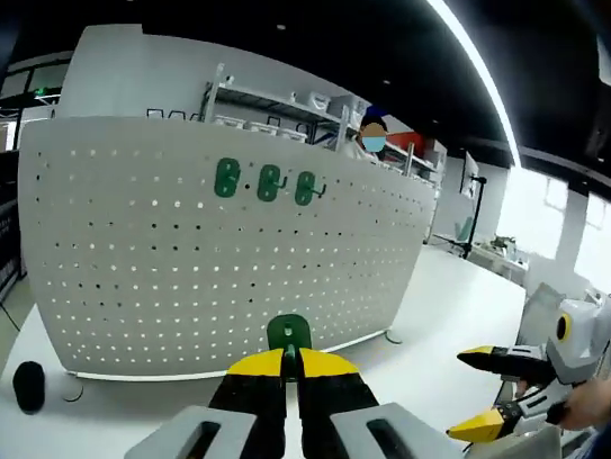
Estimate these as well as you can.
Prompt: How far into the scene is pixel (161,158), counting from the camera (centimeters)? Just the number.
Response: 20.6

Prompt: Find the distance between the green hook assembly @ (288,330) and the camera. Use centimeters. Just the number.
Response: 12.5

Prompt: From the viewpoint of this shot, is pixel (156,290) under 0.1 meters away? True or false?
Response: False

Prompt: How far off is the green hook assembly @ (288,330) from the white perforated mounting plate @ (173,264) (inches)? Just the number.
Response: 7.4

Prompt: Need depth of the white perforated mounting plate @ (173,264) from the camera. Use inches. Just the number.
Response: 9.6

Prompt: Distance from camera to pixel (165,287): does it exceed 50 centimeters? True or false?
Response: False

